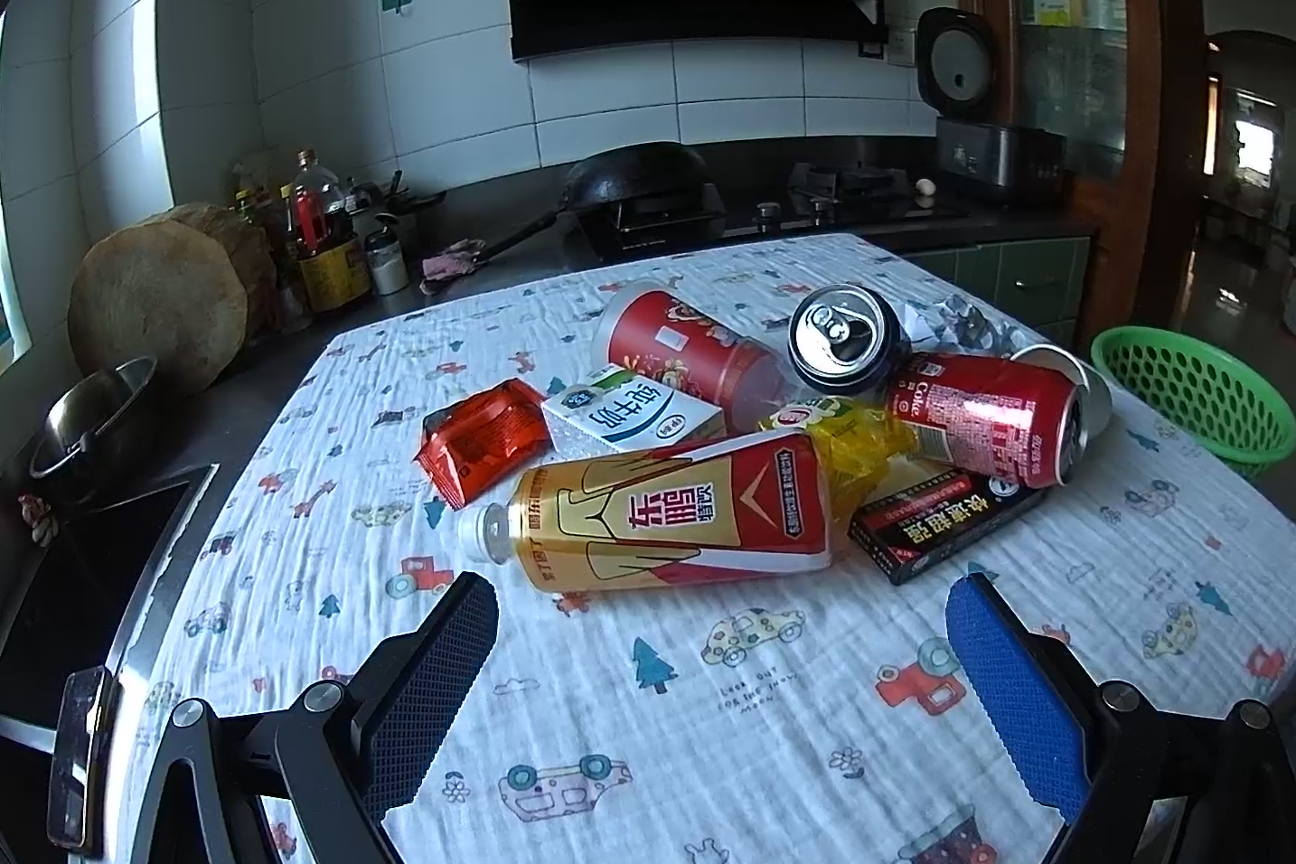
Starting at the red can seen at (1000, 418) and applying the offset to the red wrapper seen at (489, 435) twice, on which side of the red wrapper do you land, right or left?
Left.
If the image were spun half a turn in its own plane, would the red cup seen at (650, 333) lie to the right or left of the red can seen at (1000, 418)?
Right.
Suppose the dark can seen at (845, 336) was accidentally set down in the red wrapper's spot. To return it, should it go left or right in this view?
Right.
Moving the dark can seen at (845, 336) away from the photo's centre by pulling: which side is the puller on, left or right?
Right.
